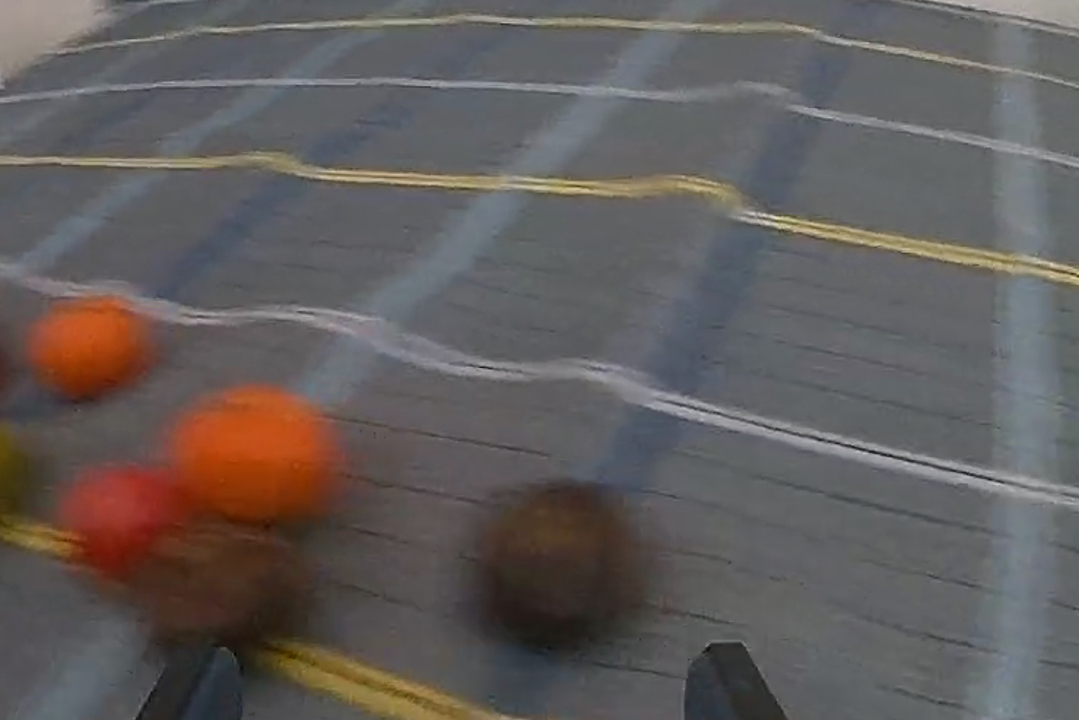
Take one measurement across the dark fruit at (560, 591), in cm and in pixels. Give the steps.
Physical span ≈ 3.8 cm
Opposite edges: (560, 479), (560, 653)
Span in pixels = 653 − 479 = 174 px
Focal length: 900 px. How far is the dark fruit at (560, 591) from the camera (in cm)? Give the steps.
Distance = focal length × physical span ÷ span in pixels = 900 × 3.8 ÷ 174 = 19.7 cm
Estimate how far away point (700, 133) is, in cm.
37.2
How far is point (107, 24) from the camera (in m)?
0.78
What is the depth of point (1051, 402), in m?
0.22
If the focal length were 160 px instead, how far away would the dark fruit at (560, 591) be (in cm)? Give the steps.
Distance = focal length × physical span ÷ span in pixels = 160 × 3.8 ÷ 174 = 3.5 cm
